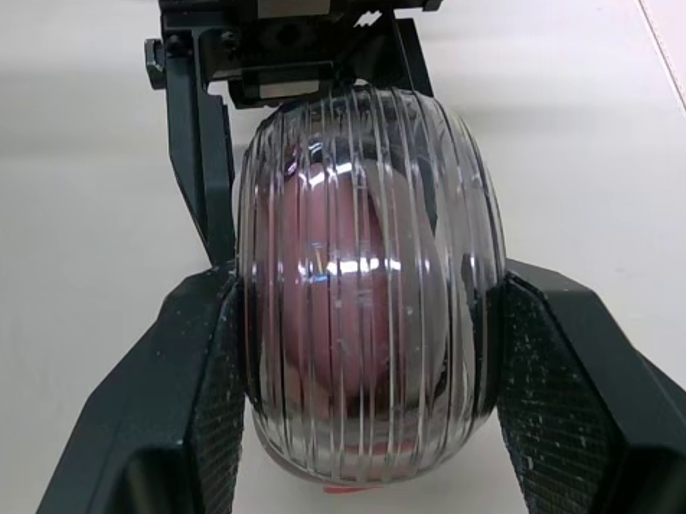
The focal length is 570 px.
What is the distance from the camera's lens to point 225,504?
75mm

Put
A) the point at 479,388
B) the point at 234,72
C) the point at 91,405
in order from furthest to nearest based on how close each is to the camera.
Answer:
the point at 234,72 → the point at 479,388 → the point at 91,405

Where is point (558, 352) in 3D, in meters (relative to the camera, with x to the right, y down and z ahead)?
(0.026, 0.011, 0.070)

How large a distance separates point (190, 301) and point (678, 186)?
0.209m

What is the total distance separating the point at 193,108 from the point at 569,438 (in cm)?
11.1

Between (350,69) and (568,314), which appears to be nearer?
(568,314)

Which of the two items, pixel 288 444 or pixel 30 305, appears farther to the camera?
pixel 30 305

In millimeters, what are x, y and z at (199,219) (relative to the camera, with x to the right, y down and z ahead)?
(-33, -9, 129)

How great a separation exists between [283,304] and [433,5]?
0.105m

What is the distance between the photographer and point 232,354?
0.271 feet

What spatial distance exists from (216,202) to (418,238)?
0.205ft

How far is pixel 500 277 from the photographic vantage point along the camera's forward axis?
0.088 meters

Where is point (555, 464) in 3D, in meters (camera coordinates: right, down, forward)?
(0.026, 0.026, 0.073)

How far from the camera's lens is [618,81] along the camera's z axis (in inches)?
9.62

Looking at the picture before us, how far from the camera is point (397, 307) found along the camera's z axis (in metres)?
0.081

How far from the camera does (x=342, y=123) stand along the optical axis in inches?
3.67

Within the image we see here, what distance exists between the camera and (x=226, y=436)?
7.6 centimetres

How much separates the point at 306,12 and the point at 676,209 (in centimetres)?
16.1

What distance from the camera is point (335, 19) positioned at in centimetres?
14.3

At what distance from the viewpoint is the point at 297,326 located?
0.082m

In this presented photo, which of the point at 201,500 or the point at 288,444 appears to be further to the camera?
the point at 288,444

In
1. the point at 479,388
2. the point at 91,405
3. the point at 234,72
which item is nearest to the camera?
the point at 91,405

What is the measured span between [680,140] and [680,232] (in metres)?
0.046
